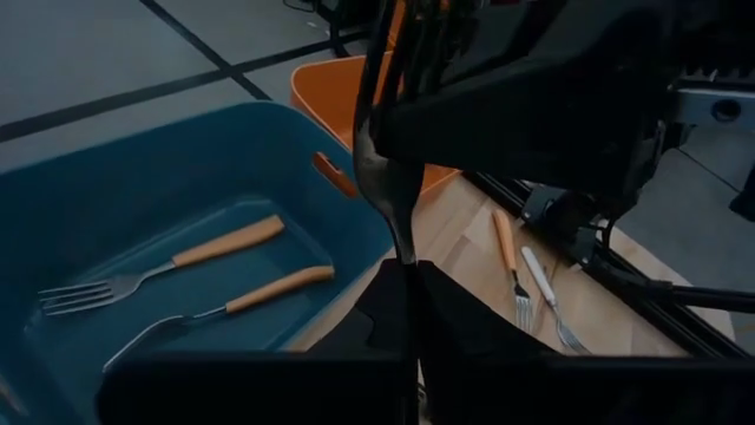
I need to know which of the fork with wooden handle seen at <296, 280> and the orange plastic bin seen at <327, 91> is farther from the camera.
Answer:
the orange plastic bin
